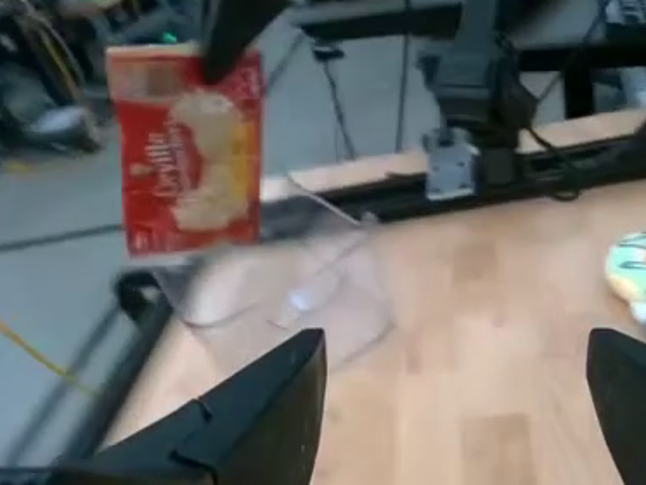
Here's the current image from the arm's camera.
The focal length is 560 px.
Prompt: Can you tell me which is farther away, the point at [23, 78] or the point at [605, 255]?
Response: The point at [23, 78]

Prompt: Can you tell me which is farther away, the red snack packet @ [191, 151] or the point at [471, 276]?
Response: The point at [471, 276]

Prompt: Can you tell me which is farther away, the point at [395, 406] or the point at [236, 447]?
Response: The point at [395, 406]

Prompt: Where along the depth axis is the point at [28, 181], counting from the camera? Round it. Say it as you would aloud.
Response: Four hundred sixteen centimetres

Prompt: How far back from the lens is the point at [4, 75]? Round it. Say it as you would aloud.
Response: Four hundred fifty-nine centimetres

